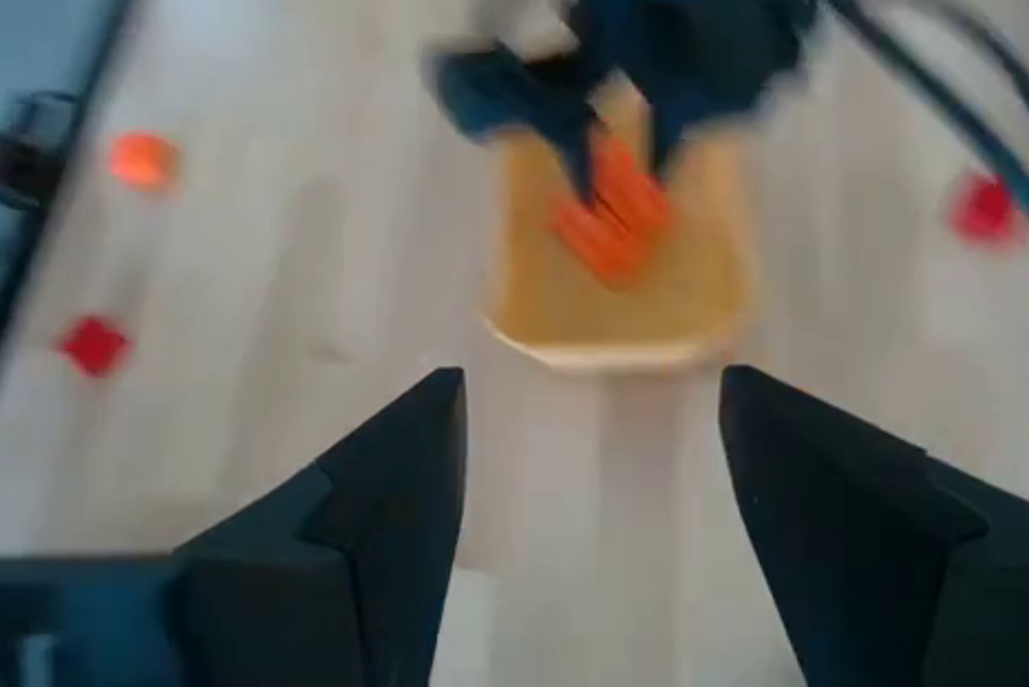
| the small red block at (x=96, y=343) aperture needed (centimetres) | 3.9 |
